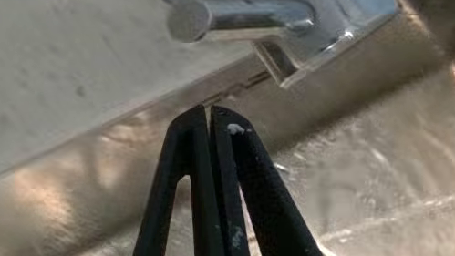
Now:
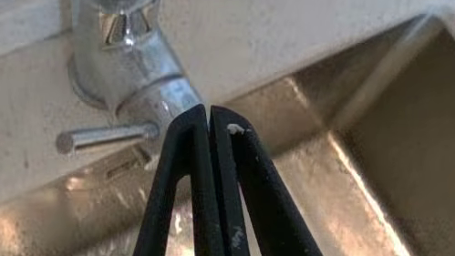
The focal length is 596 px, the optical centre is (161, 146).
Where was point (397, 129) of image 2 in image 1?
out of view
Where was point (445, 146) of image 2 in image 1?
out of view
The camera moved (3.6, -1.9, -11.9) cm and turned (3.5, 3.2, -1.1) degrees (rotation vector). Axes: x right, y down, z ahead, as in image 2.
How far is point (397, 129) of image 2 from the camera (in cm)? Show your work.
Match in image 1: out of view, so can't triangulate
Depth by eye: about 52.3 cm
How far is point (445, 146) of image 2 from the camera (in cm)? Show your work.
Match in image 1: out of view, so can't triangulate
Depth by eye: about 47.9 cm
